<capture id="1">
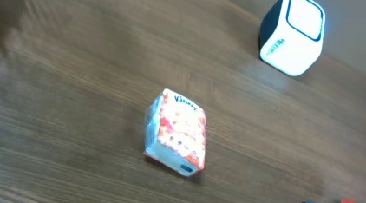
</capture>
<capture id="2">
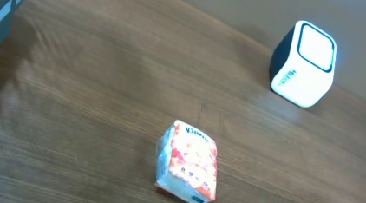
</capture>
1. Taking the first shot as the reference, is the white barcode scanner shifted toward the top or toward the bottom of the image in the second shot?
toward the bottom
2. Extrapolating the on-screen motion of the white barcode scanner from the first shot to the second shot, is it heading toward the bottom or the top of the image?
the bottom
